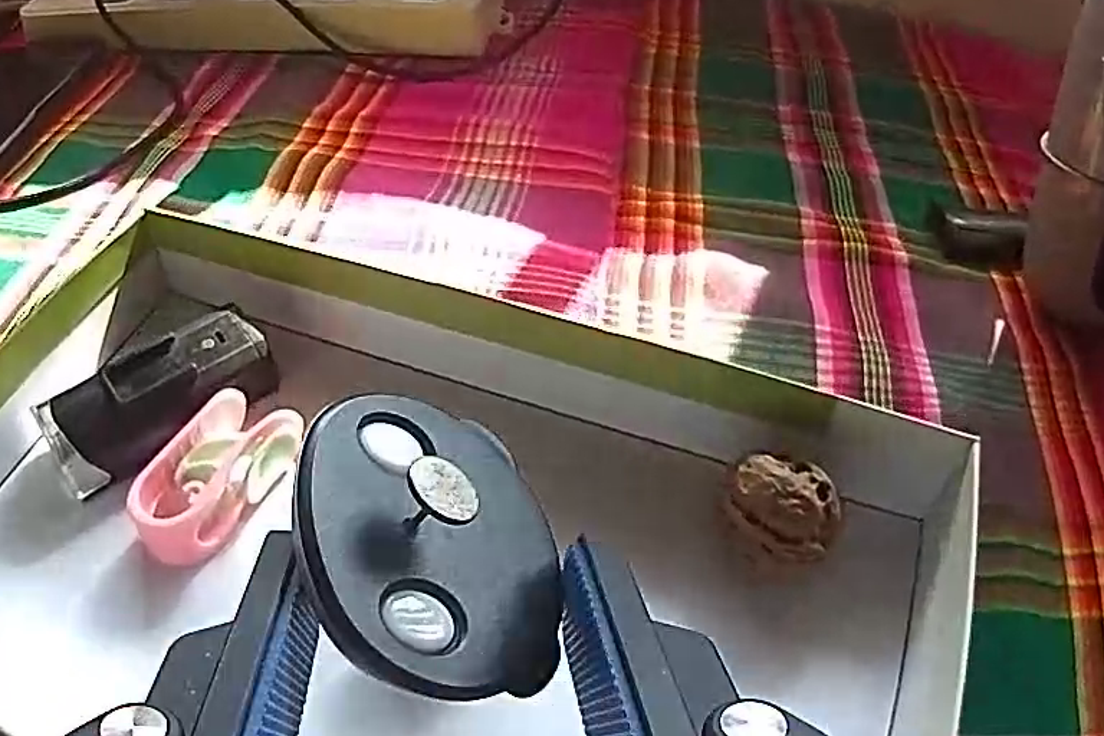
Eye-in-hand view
Prompt: Does the pink clip at (217, 472) stretch wider than 0.07 m?
Response: No

Prompt: The walnut at (784, 511) is how far from the camera? Round it.
Response: About 0.18 m

